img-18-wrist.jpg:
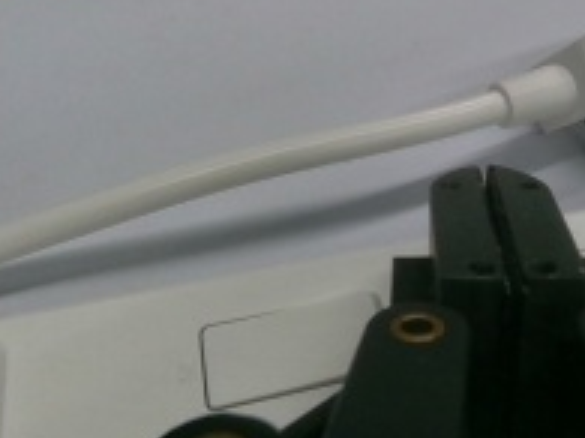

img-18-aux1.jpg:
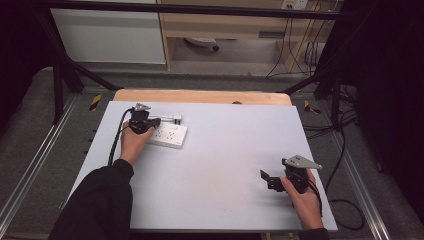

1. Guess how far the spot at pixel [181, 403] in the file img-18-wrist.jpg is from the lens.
approximately 105 mm
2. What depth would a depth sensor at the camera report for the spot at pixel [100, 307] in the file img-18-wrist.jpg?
approximately 114 mm
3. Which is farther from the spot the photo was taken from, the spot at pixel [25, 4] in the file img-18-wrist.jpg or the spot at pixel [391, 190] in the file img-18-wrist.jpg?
the spot at pixel [25, 4] in the file img-18-wrist.jpg
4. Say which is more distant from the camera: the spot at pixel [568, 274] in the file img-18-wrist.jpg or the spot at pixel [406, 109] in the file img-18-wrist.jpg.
the spot at pixel [406, 109] in the file img-18-wrist.jpg
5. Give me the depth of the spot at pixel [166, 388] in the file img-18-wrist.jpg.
approximately 106 mm
